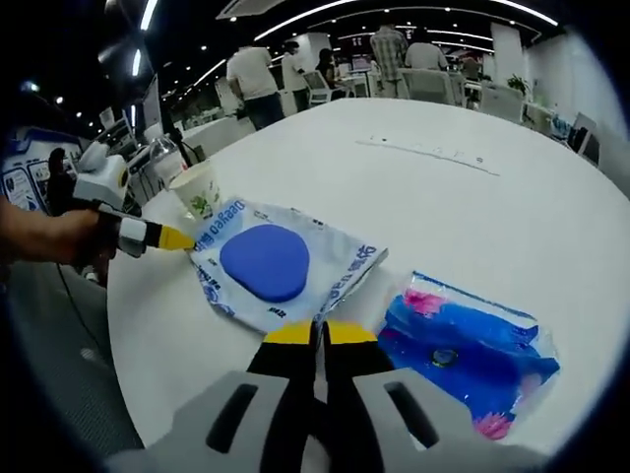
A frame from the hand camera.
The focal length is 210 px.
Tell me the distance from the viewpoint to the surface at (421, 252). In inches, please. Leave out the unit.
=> 6.9
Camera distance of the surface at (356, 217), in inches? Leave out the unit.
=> 9.1
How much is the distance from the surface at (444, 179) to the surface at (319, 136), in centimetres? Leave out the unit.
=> 33.3
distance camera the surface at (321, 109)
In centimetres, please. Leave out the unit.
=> 77.2
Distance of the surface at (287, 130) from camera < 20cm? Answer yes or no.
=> No.
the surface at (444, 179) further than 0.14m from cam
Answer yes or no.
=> Yes.
